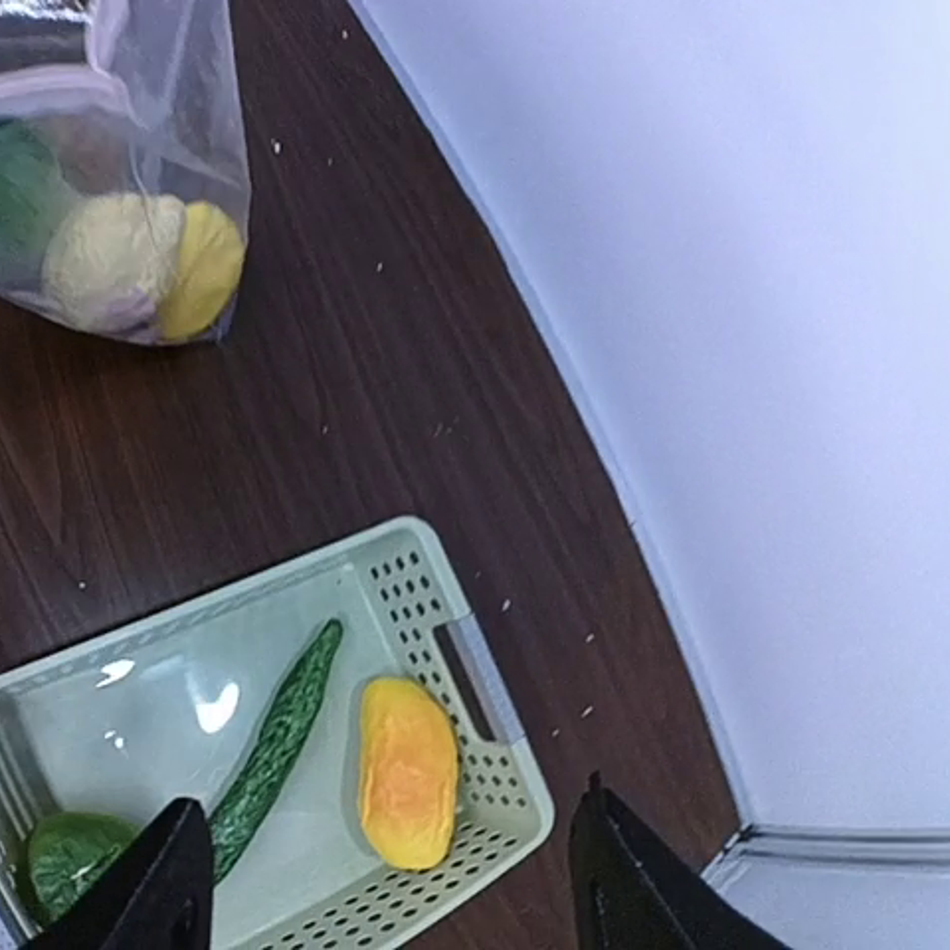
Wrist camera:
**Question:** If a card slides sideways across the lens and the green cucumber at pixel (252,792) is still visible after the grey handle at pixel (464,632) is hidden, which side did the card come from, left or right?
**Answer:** right

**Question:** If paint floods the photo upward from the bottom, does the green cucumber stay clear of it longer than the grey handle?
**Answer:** no

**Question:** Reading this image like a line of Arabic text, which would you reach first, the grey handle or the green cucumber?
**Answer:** the grey handle

